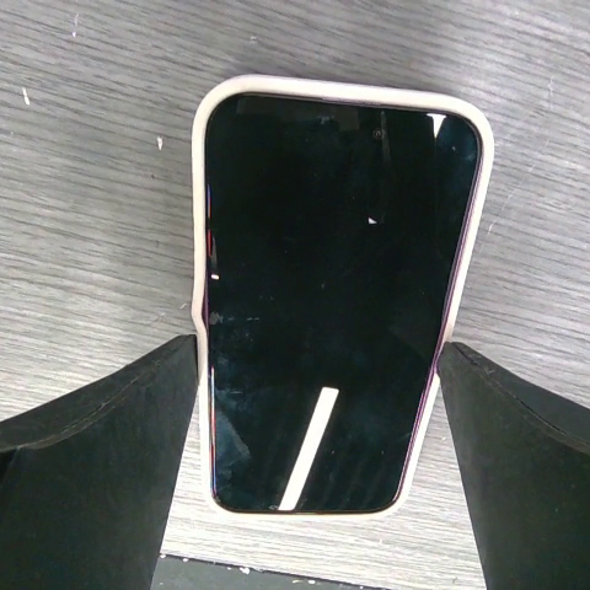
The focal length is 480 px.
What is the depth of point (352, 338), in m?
0.150
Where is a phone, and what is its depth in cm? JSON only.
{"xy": [339, 193], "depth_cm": 13.0}
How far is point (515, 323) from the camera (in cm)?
15.8
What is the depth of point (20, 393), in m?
0.165
